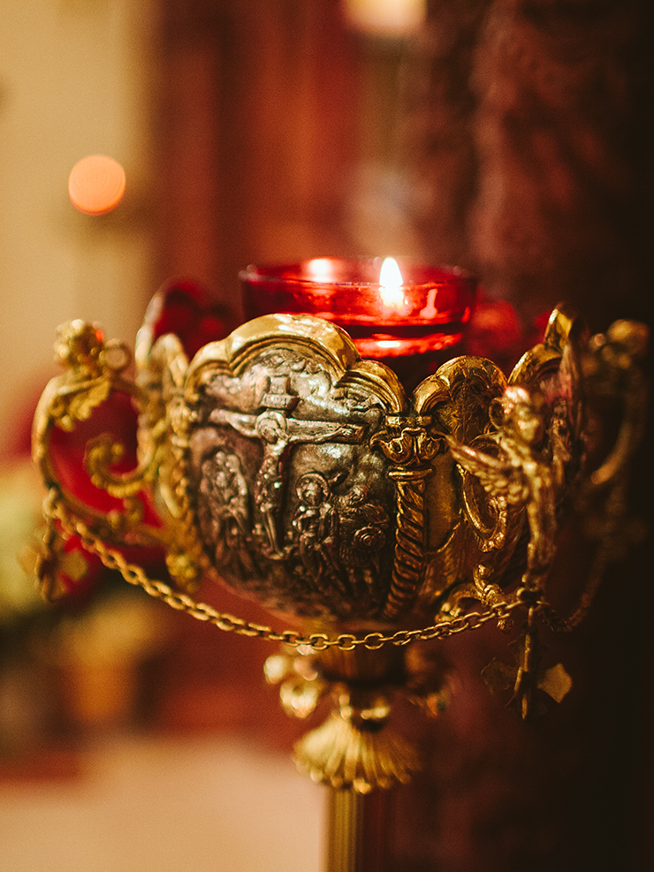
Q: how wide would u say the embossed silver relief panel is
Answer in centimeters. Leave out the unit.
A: 5.4
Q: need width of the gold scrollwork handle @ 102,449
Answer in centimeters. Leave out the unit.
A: 3.7
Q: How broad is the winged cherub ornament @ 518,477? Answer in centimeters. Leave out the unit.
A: 2.4
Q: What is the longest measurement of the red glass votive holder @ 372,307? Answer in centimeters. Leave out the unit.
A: 6.7
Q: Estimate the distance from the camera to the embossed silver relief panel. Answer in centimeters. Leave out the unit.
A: 34.5
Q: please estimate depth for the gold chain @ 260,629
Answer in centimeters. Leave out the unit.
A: 36.2
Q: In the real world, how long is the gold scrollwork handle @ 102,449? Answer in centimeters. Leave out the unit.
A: 7.2
